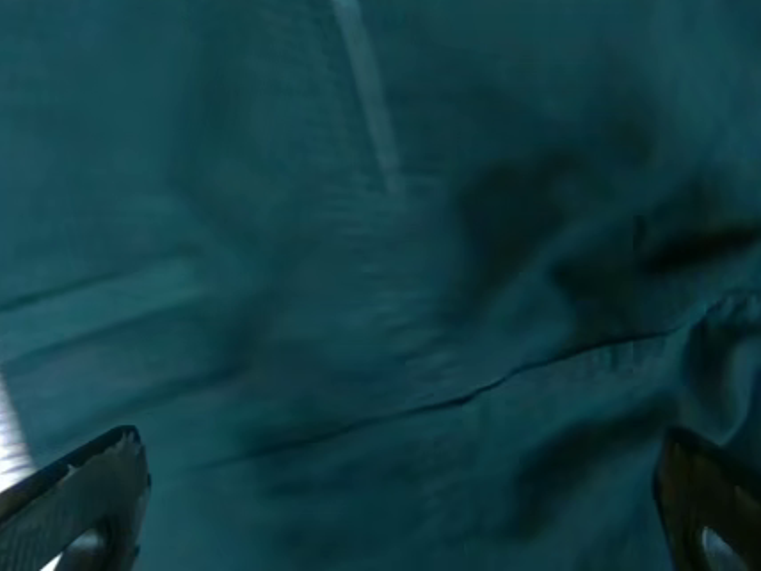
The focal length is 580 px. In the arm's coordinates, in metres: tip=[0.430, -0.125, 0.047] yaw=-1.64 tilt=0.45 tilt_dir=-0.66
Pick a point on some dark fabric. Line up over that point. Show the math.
Dark fabric: pixel (566, 230)
Going straight down, the gripper lands at: (344, 361)
Gap right in the image ≈ 0.064 m
Gap up in the image ≈ 0.034 m
Image right, in the arm's axes = (cos(yaw), sin(yaw)) = (cos(-1.64), sin(-1.64)) = (-0.069, -0.998)
Image up, in the arm's axes = (-sin(yaw), cos(yaw)) = (0.998, -0.069)
Move = gap right × image right + gap up × image up = 0.064 × (-0.069, -0.998) + 0.034 × (0.998, -0.069) = (0.030, -0.066) m
New position = tip + move = (0.430, -0.125) + (0.030, -0.066) = (0.460, -0.191) m
Distance to move = √(0.030² + (-0.066)²) = 0.072 m
Lined up before moving (within 0.02 m)? 0.072 ≥ 0.02, so no
